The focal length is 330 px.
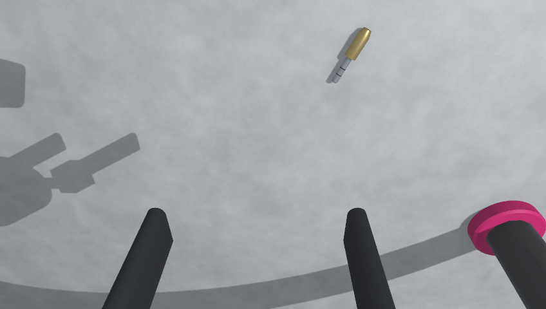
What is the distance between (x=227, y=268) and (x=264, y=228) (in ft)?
0.39

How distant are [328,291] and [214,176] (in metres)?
0.30

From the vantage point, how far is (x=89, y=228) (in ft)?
1.68

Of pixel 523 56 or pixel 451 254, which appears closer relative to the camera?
pixel 523 56

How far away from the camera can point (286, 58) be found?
343mm

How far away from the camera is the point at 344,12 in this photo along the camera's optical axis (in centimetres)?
31.5

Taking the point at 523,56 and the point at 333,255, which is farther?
the point at 333,255

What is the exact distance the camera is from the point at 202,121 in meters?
0.39

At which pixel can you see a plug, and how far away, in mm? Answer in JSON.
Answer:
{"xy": [353, 51], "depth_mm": 323}

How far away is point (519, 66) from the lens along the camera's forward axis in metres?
0.33

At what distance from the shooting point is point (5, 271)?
59.1 centimetres

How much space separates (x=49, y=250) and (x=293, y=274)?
16.24 inches

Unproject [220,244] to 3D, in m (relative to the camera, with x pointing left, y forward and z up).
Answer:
(0.083, 0.515, -0.143)

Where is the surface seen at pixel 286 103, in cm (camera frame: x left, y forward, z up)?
(-1.6, 37.2, 5.8)

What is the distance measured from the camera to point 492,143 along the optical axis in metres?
0.39

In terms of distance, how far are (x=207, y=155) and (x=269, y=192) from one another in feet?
0.32

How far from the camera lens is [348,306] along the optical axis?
587mm

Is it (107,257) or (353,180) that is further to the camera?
(107,257)
